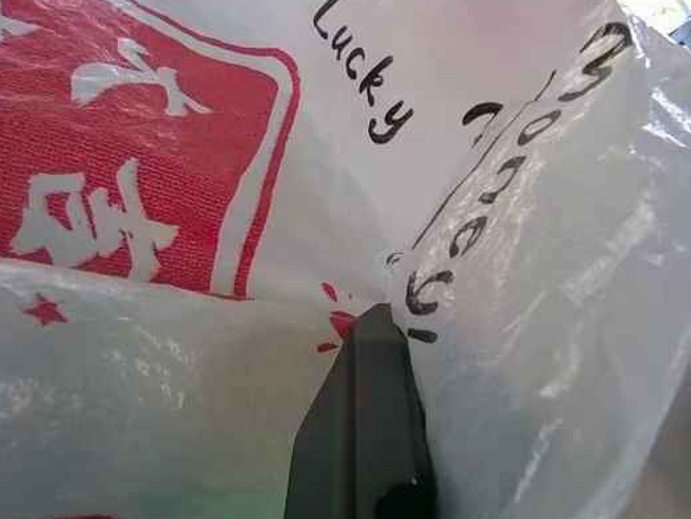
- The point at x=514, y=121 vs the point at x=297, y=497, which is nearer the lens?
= point at x=297, y=497
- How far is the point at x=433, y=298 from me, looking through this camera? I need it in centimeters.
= 7.9
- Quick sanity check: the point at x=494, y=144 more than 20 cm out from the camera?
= No.
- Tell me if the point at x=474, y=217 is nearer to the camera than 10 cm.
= Yes.
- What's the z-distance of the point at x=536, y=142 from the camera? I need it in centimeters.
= 8.4
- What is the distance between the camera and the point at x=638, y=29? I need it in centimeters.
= 8.8
